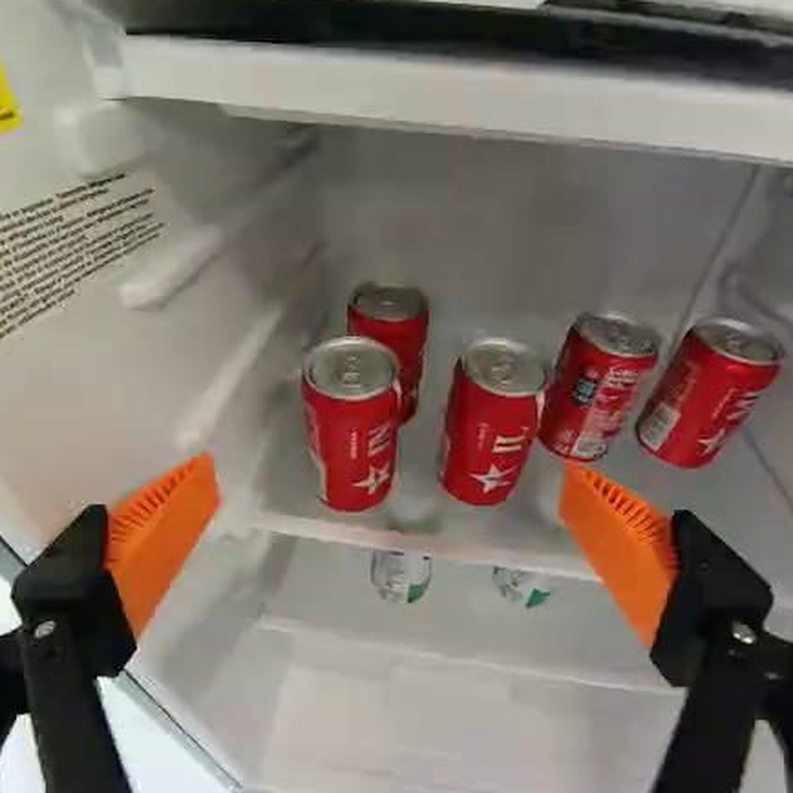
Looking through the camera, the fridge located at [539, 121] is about 12.9 cm away.
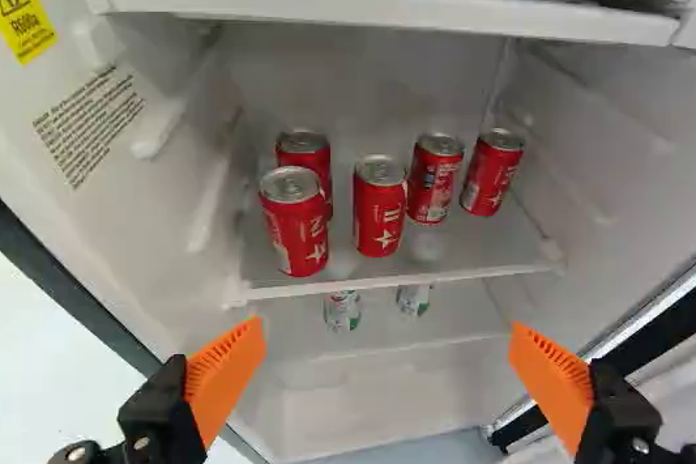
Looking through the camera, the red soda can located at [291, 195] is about 26.9 cm away.
